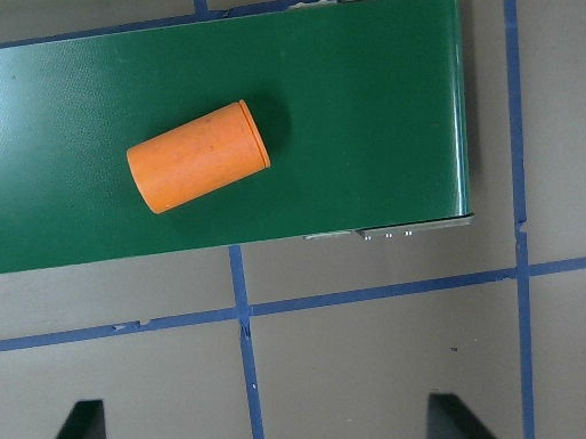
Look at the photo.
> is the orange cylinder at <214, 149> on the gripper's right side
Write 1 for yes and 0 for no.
0
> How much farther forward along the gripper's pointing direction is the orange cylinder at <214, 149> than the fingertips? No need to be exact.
Something like 7 inches.
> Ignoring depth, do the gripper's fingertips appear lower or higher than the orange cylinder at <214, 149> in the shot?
In the shot, the gripper's fingertips appear lower than the orange cylinder at <214, 149>.
